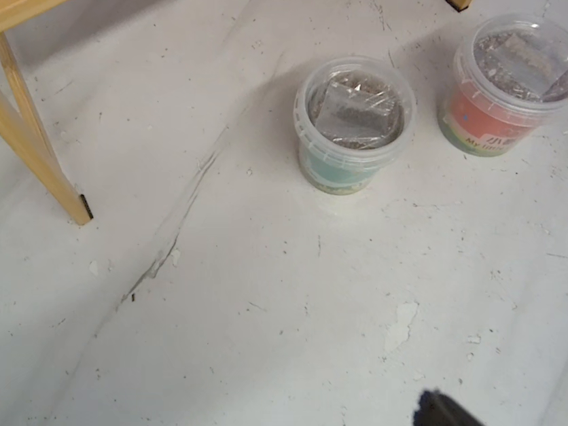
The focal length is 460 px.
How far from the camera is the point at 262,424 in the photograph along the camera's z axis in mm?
277

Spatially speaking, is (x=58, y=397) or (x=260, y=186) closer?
(x=58, y=397)

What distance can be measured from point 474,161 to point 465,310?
9.8 centimetres

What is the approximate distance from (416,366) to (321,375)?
2.17 inches

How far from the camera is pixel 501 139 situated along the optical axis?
1.052 ft

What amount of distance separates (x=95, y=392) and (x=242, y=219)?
13.7cm

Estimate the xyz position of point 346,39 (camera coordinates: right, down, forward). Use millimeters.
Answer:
(47, -134, 378)

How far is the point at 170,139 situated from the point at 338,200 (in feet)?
0.423

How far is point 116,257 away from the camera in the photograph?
11.84 inches

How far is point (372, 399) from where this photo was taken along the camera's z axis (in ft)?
0.944

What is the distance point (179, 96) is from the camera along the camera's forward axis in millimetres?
348

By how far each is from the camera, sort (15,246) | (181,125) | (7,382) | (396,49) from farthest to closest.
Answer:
(396,49) > (181,125) > (15,246) > (7,382)

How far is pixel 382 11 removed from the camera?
1.280 ft

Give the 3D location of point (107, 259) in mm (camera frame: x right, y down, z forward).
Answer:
(-121, 30, 300)

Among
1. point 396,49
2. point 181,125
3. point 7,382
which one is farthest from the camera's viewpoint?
point 396,49

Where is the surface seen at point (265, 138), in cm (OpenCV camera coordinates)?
(-1.7, -5.3, 34.1)

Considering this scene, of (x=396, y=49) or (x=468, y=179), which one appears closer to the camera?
(x=468, y=179)

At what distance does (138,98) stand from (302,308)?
19.2 centimetres

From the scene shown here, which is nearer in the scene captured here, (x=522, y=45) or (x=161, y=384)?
(x=161, y=384)

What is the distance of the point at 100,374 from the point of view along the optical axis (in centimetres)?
27.6

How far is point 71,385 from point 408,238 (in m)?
0.231

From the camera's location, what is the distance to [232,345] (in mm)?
290

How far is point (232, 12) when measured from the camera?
1.250 feet
